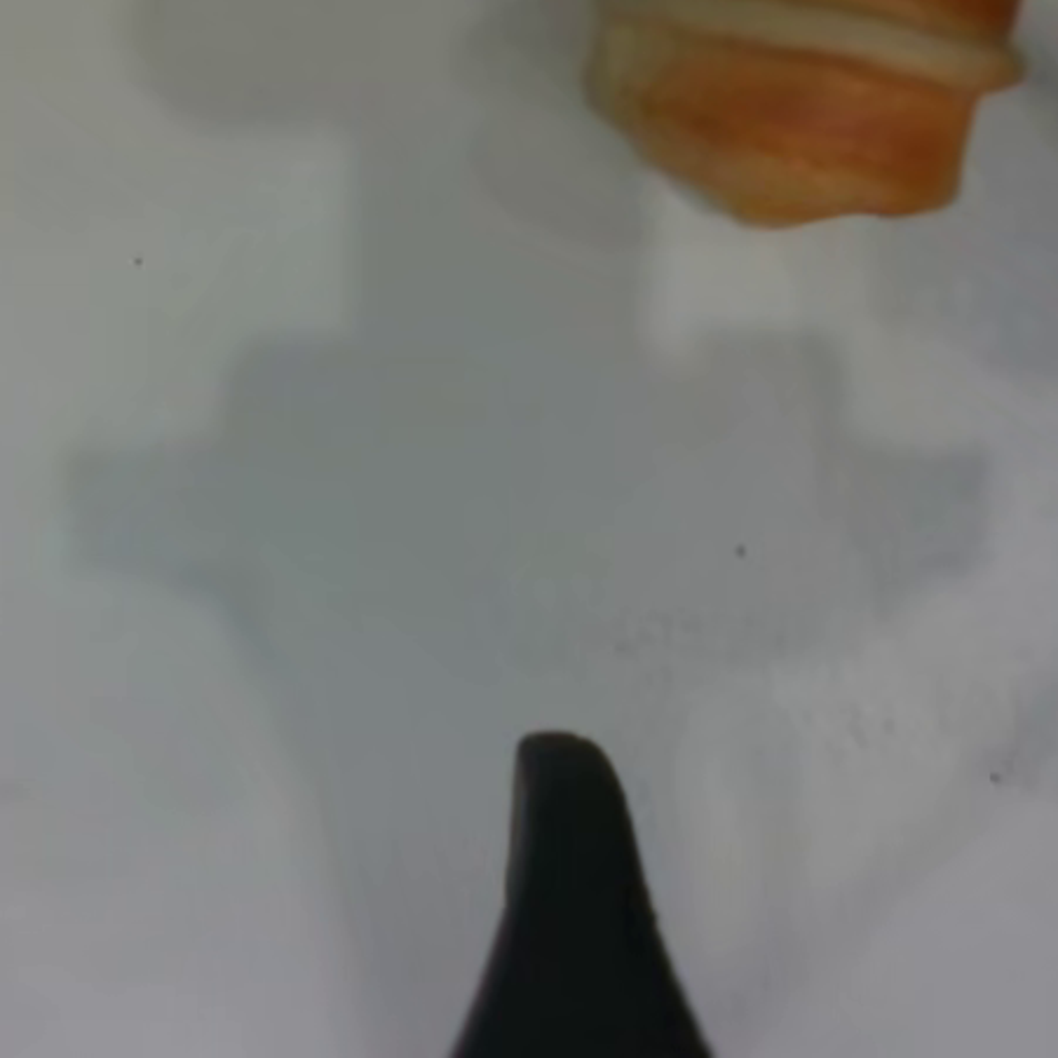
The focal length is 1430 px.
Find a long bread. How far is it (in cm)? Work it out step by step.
Pixel: (796, 85)
Edges: (585, 79), (1016, 79)
Span in the image = 1016 - 585 = 431 px
Real span ≈ 5.9 cm
Depth = focal length * real span / span in the image = 1430 * 5.9 / 431 = 19.6 cm
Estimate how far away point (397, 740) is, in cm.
26.7
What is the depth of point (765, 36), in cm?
19.5
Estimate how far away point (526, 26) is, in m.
0.23
